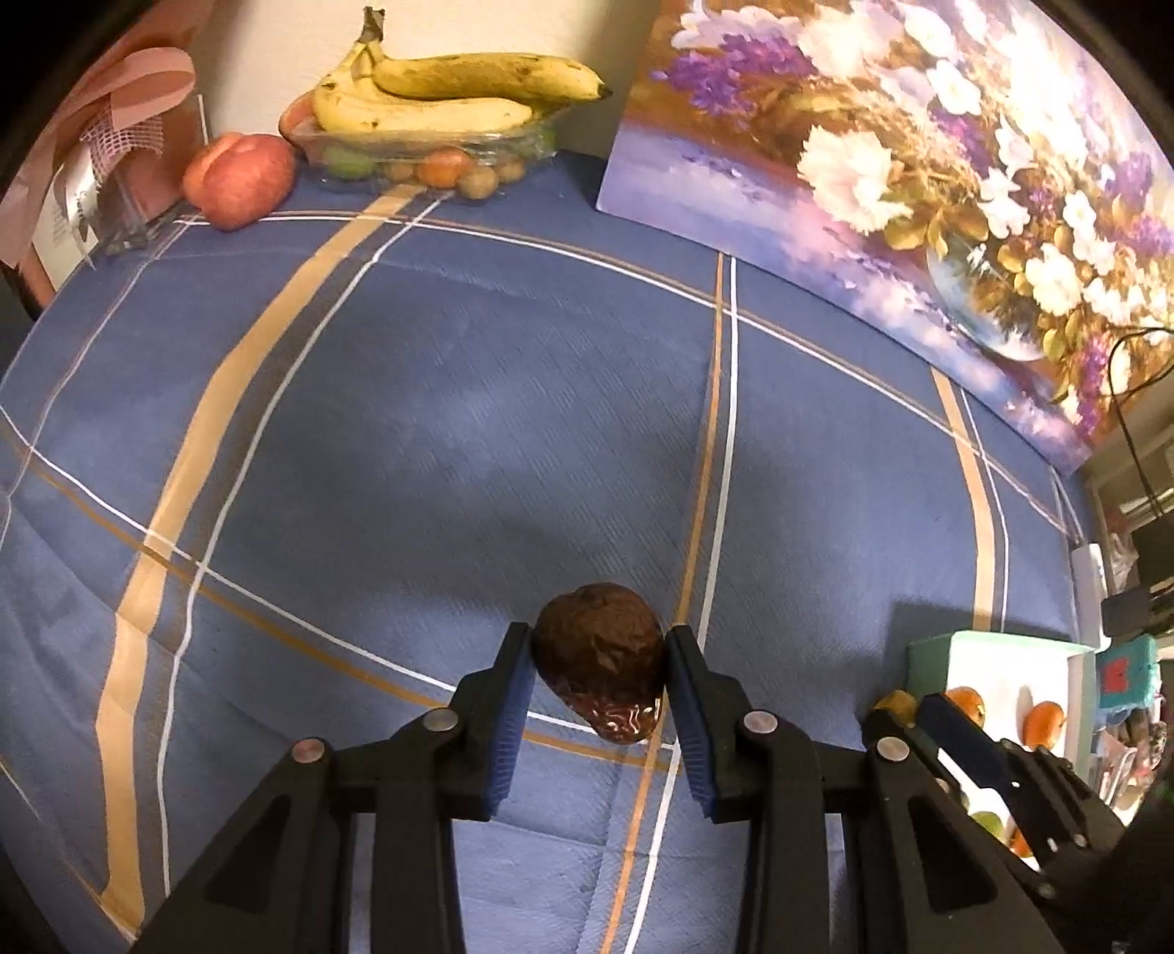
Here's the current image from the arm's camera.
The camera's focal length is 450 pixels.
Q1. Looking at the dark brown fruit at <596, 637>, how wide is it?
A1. About 41 mm.

